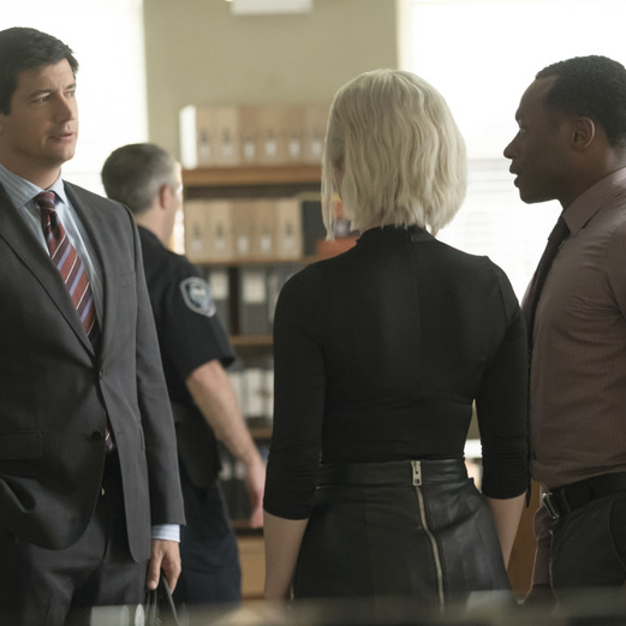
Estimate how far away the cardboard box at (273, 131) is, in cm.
1495.2
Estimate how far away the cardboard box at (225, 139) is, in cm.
1570.2
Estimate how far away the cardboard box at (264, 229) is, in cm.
1574.4
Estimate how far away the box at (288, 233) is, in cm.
1497.3
